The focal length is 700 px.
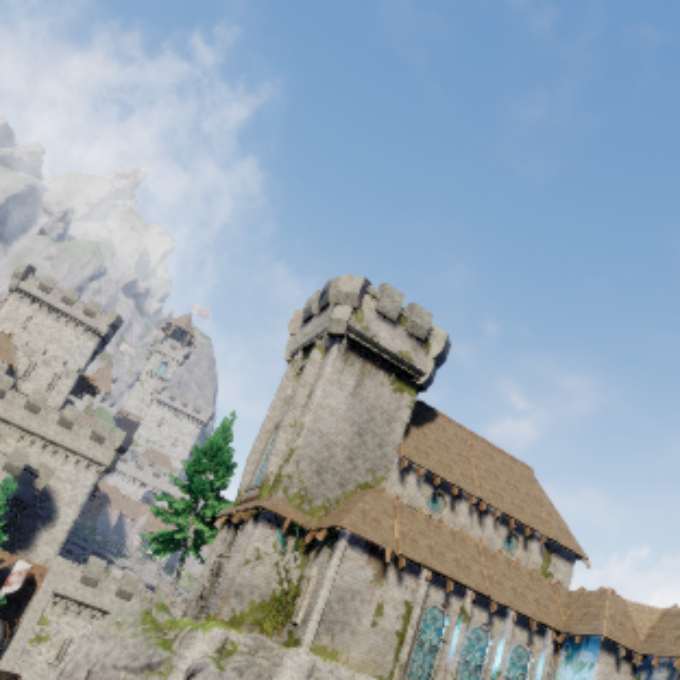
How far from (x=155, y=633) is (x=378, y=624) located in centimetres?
1155

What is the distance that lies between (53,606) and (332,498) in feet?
103

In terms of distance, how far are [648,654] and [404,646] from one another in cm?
1367

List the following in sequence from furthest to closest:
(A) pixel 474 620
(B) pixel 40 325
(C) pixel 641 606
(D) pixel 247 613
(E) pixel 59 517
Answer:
(B) pixel 40 325 → (E) pixel 59 517 → (C) pixel 641 606 → (A) pixel 474 620 → (D) pixel 247 613

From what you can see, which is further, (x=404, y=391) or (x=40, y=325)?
(x=40, y=325)

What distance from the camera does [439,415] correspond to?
4491cm

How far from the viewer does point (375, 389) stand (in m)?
39.7

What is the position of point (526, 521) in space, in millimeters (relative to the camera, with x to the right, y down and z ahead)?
(11694, 11476, 41558)

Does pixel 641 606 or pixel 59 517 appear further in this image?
pixel 59 517

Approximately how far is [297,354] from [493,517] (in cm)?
1558

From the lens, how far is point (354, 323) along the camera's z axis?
3963cm

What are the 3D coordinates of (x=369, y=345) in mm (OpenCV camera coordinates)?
(1852, 539, 39896)

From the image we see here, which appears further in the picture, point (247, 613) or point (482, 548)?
point (482, 548)

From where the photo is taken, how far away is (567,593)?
1567 inches

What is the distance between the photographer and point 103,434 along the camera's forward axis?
66114mm

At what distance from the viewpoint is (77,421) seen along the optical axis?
216 feet

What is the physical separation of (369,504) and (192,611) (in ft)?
35.1

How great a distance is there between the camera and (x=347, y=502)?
1423 inches

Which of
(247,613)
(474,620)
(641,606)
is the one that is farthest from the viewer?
(641,606)

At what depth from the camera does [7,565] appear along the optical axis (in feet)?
181

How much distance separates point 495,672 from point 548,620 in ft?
15.3

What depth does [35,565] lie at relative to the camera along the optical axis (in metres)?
56.1

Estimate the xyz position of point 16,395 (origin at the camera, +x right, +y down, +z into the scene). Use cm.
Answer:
(-2819, 539, 6433)
